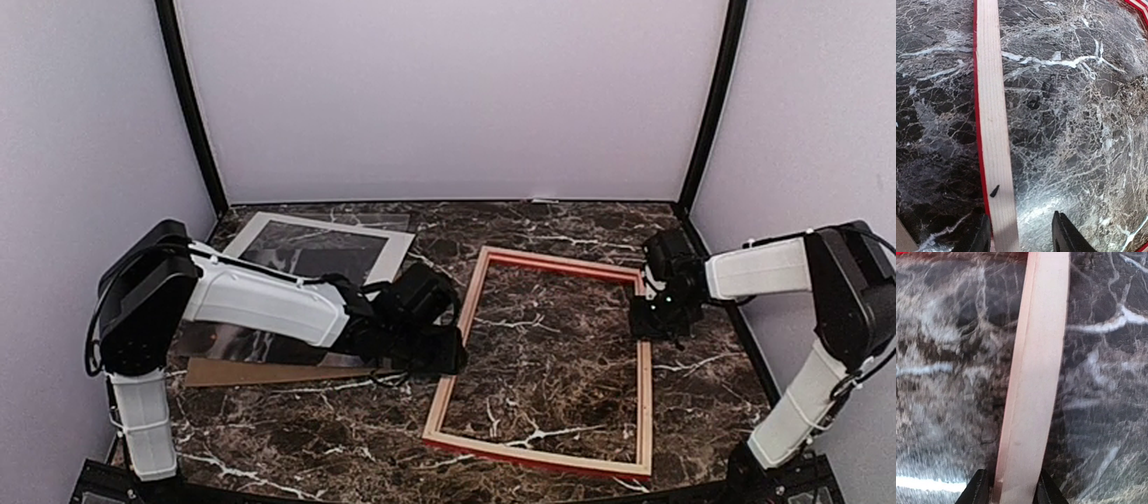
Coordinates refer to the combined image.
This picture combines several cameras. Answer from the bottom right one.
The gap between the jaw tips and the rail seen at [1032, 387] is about 5.3 centimeters.
